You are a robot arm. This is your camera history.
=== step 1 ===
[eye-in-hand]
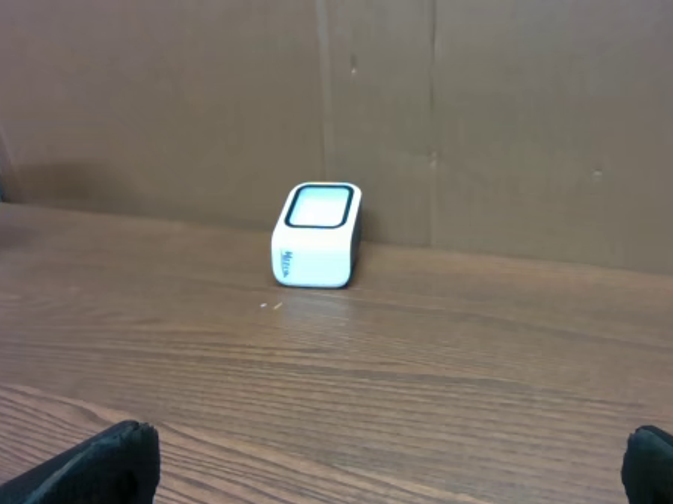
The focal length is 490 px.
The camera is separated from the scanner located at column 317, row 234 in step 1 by 53.5 cm.
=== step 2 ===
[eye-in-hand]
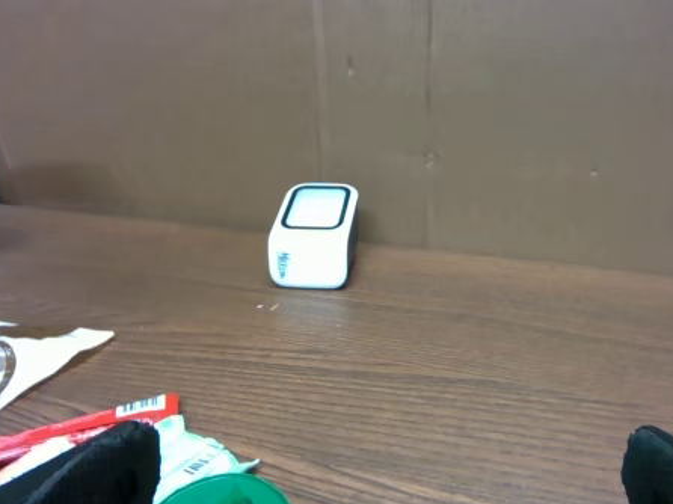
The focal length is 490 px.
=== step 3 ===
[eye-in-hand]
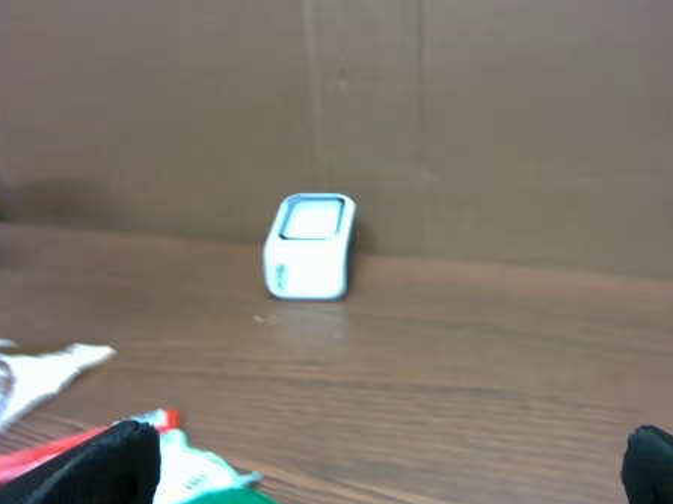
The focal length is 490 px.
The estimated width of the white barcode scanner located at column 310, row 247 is 10.1 cm.
